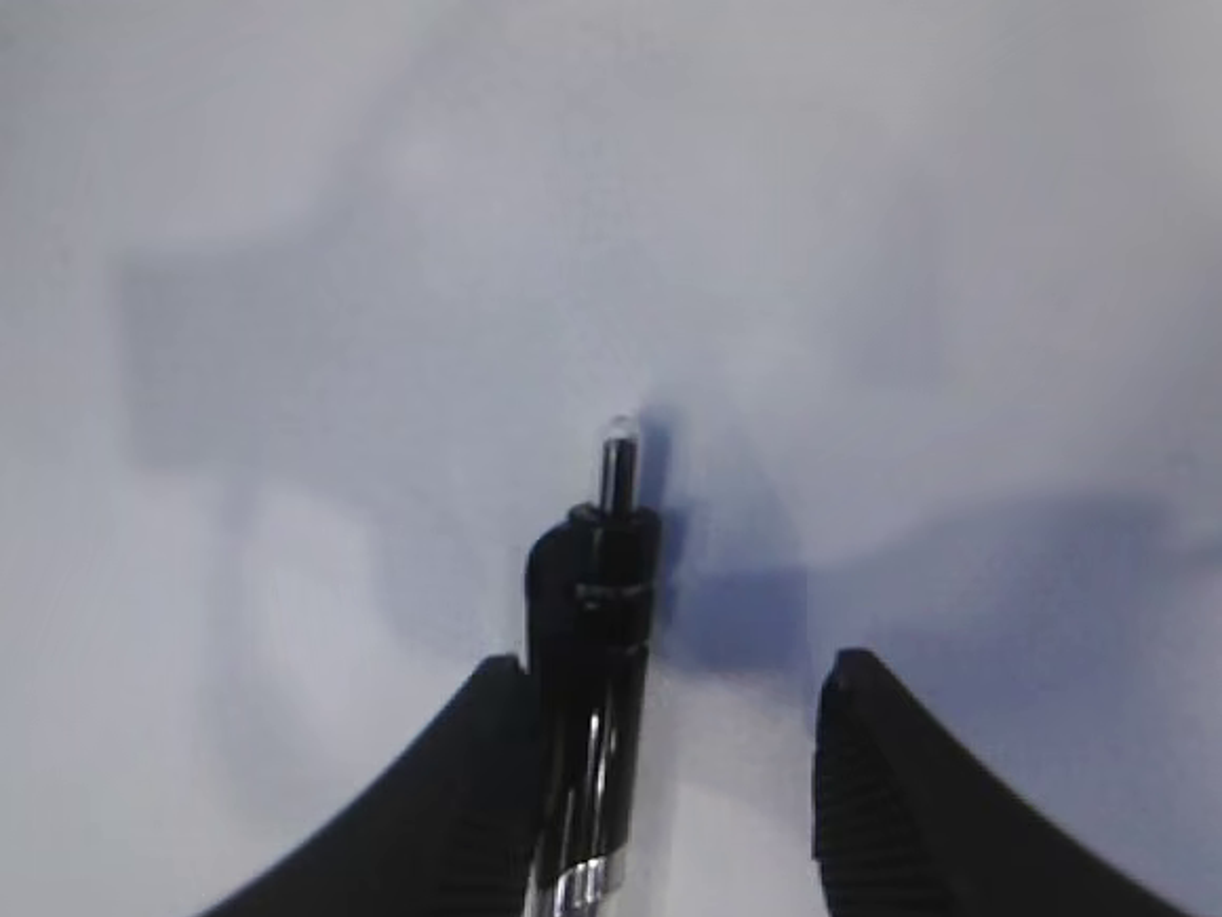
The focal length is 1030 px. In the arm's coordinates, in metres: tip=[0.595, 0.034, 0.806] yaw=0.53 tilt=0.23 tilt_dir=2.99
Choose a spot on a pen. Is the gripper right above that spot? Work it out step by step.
Pen: at (588, 781)
Going straight down, the gripper lands at: (681, 644)
Error right in the image: about -0.009 m
Error up in the image: about -0.014 m
Image right, in the arm's axes = (cos(yaw), sin(yaw)) = (cos(0.53), sin(0.53)) = (0.863, 0.506)
Image up, in the arm's axes = (-sin(yaw), cos(yaw)) = (-0.506, 0.863)
Move = error right * image right + error up * image up = -0.009 * (0.863, 0.506) + (-0.014) * (-0.506, 0.863) = (-0.001, -0.017) m
Target = tip + move = (0.595, 0.034) + (-0.001, -0.017) = (0.594, 0.017) m
Length of the move = sqrt((-0.001)^2 + (-0.017)^2) = 0.017 m
Lined up (within 0.02 m)? 0.017 < 0.02, so yes
